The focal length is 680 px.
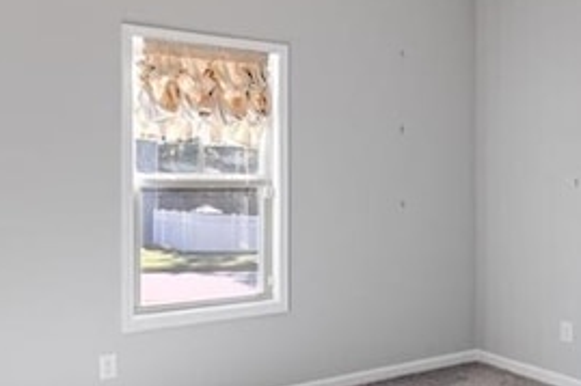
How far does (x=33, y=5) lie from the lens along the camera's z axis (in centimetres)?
306

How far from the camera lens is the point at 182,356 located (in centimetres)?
351

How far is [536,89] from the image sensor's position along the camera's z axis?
416 centimetres

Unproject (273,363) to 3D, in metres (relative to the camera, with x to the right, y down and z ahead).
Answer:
(-0.09, 0.95, 3.80)

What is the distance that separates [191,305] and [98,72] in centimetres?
128

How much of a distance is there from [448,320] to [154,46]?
2.56 metres

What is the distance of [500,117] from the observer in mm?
4412

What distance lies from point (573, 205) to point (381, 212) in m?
1.12

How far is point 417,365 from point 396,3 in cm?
228

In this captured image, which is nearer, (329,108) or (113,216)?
(113,216)

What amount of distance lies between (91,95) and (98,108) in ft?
0.22

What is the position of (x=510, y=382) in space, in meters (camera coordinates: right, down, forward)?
(1.33, 1.15, 4.10)

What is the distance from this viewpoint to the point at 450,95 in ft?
14.6

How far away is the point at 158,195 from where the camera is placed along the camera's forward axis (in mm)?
3495

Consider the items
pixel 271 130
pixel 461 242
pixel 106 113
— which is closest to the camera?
pixel 106 113

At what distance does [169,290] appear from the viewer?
3.54 m

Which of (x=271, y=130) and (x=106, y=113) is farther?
(x=271, y=130)

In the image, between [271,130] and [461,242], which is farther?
[461,242]

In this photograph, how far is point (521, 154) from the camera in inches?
168

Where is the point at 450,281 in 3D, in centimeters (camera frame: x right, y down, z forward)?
(105, 58, 447)

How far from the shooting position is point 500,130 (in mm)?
4416

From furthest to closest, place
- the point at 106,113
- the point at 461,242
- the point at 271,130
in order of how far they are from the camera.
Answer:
the point at 461,242, the point at 271,130, the point at 106,113

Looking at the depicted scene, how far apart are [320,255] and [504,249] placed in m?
1.28
